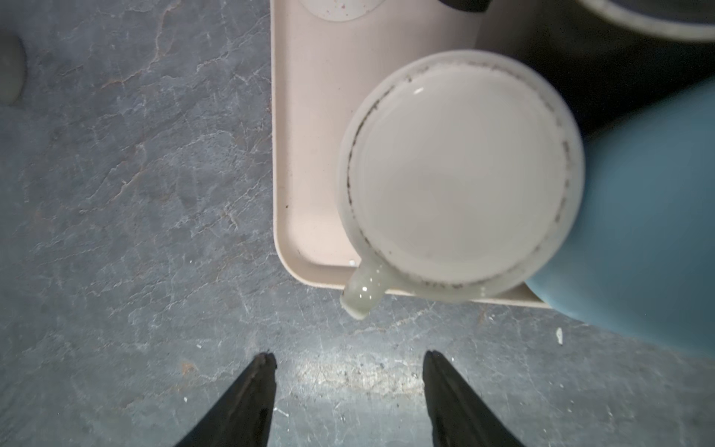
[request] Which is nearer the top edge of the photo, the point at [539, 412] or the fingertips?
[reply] the fingertips
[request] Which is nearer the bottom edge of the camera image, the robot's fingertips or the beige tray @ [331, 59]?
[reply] the robot's fingertips
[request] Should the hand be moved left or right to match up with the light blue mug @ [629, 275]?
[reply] right
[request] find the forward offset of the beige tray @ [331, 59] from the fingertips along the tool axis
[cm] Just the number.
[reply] 14
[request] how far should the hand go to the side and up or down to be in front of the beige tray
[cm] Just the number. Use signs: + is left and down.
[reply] 1, -10
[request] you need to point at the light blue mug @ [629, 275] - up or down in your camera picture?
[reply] up
